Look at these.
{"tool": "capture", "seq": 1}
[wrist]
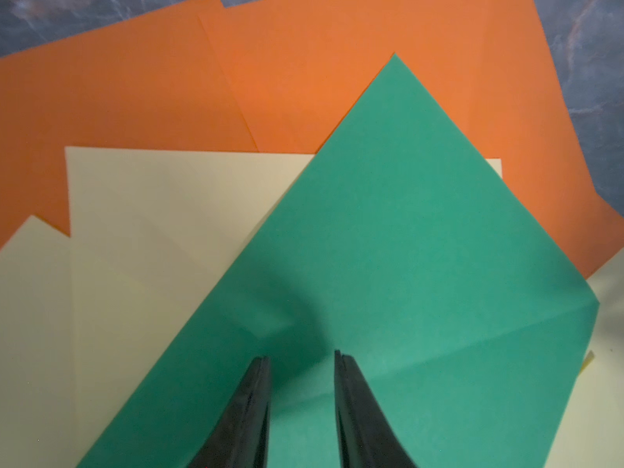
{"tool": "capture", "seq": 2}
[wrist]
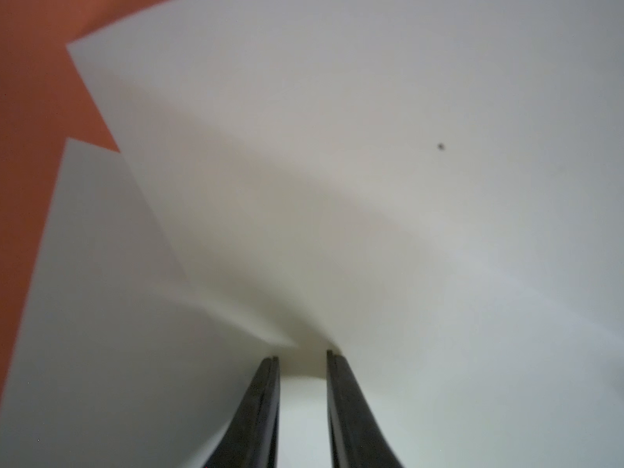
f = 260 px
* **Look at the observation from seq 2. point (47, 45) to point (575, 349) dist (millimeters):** 192
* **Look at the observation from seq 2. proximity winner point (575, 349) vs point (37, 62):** point (37, 62)
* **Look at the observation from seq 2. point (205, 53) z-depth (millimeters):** 79
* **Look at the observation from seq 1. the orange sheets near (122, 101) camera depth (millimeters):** 86
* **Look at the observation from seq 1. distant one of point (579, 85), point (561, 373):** point (579, 85)
